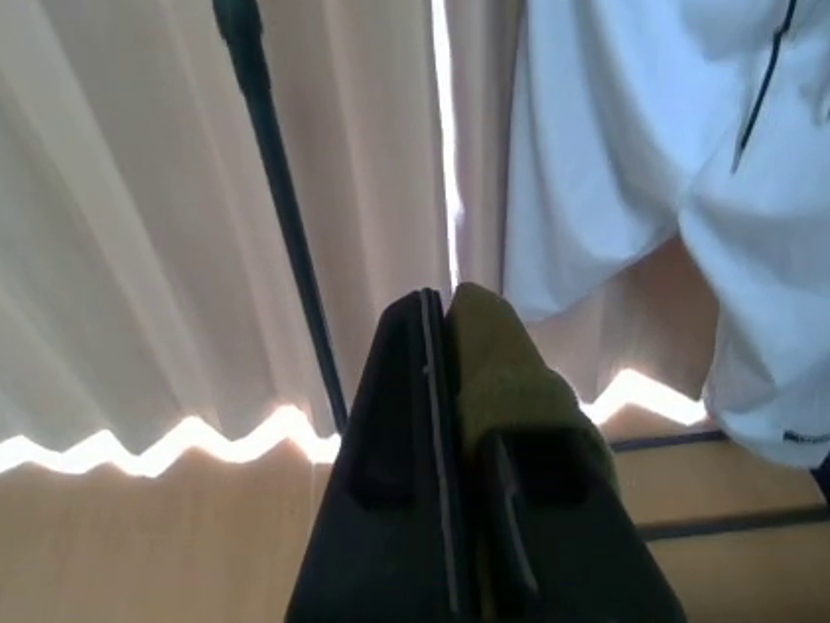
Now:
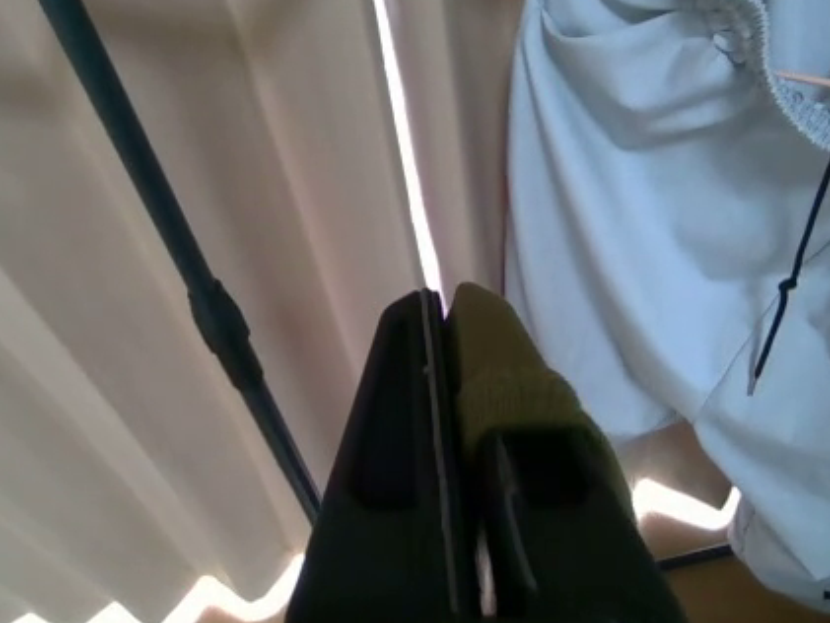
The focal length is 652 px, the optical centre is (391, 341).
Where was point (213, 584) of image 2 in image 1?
[200, 424]
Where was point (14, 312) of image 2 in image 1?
[44, 49]
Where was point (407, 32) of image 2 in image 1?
out of view
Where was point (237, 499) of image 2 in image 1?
[233, 322]
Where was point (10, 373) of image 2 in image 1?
[31, 139]
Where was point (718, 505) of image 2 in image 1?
[697, 392]
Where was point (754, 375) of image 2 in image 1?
[739, 148]
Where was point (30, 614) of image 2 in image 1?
[22, 435]
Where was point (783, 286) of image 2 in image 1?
[776, 39]
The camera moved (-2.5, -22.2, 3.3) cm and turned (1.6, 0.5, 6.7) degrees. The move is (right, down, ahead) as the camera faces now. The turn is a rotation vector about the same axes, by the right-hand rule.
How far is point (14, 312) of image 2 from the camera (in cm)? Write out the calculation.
In image 1: (44, 49)
Lens distortion: small
With the camera's turn undone = (44, 49) rotated by (-1.6, -0.5, -6.7) degrees = (10, 111)
Disparity in y = 111 - 312 = -201 px
Pixels from centre = 111 - 341 = -230 px
Depth = (focal length * move down - pixels from centre * move ahead) / disparity = (652 * (-22.2) - (-230) * 3.3) / (-201) = (-14474.4 - (-759)) / (-201) = -13715.4 / (-201) = 68.2 cm
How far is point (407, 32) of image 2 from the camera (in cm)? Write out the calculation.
In image 1: out of view, so can't triangulate
Depth by eye ≈ 52.1 cm
